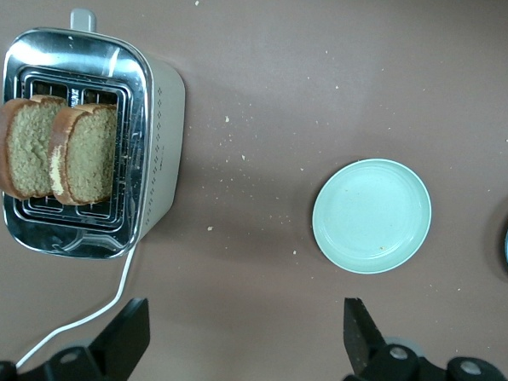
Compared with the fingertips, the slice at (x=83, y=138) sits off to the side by 17.5 cm to the left.
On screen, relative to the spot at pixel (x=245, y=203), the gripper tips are lower.
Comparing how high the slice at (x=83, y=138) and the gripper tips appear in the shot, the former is higher.
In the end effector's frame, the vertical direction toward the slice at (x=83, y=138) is up.
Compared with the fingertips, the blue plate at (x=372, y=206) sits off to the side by 18.6 cm to the right.
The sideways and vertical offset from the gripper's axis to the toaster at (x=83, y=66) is 17.9 cm to the left and 16.3 cm up.
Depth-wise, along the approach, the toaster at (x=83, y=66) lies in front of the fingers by 18.5 cm.
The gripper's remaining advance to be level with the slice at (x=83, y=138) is 17.0 cm.
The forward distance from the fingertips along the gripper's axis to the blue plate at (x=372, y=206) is 39.6 cm.
